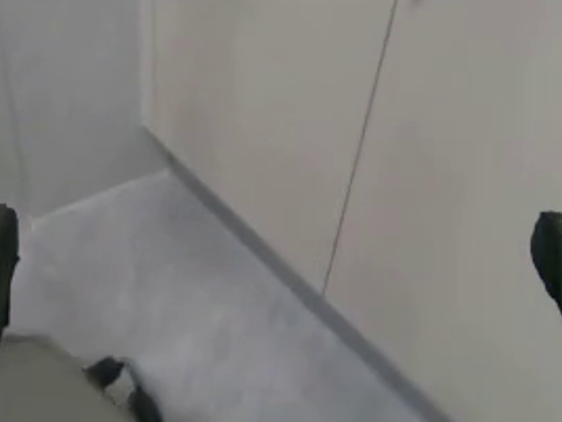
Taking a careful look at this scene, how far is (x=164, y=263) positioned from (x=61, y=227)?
184 mm

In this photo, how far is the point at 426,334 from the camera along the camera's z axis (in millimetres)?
750

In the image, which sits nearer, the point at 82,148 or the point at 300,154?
the point at 300,154

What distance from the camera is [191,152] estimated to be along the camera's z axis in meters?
1.034

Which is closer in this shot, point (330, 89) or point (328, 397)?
point (330, 89)

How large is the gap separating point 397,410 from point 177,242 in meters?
0.421

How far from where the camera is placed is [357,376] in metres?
0.919

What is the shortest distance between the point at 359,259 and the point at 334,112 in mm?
176

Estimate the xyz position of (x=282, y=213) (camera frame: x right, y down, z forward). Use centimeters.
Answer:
(0.1, 0.5, 89.5)

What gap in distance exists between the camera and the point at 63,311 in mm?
952

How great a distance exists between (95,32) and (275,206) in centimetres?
36.1

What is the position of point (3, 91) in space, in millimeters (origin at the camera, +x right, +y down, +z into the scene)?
(-383, -164, 921)

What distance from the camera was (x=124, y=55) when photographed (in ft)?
3.324

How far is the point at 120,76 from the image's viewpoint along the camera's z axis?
1.030 metres

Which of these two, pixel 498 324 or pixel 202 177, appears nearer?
pixel 498 324

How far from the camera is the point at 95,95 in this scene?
1020 mm

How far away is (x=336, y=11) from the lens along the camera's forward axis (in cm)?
68.1

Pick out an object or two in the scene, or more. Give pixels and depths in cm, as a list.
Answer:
- cabinet doors [508,120]: 56.9 cm
